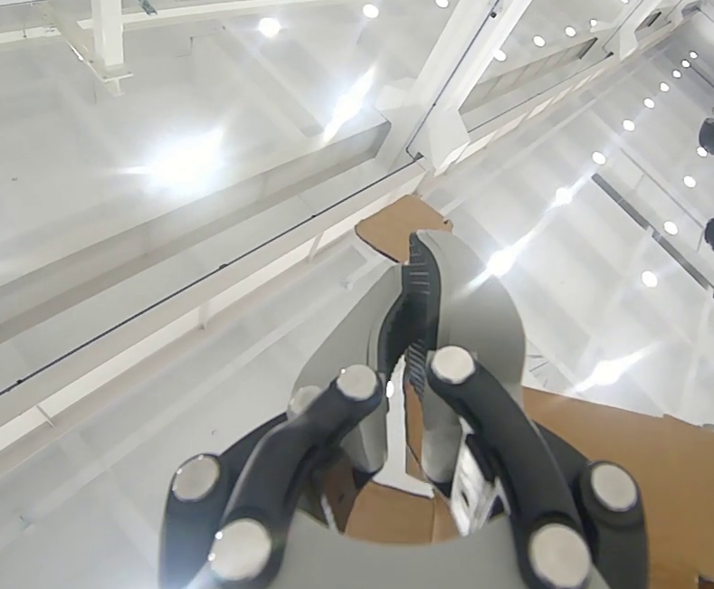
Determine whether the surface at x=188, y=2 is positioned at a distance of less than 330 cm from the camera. no
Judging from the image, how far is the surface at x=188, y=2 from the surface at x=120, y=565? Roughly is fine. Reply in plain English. Measured point to point, the surface at x=188, y=2 and the surface at x=120, y=565 are 554 cm apart.
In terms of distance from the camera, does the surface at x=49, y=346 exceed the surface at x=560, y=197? no
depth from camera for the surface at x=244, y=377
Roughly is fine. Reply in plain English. As far as I can tell, the surface at x=244, y=377 is 450 cm from the camera.
